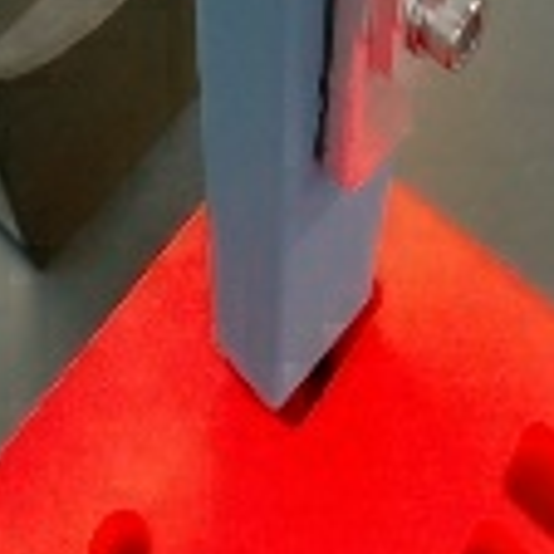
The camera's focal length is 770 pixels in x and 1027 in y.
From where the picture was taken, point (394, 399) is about 20 centimetres away.
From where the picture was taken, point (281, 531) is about 19 centimetres away.
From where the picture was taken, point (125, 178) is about 30 centimetres away.
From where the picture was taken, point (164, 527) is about 19 centimetres away.
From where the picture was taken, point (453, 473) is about 19 centimetres away.
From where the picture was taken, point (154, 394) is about 20 centimetres away.
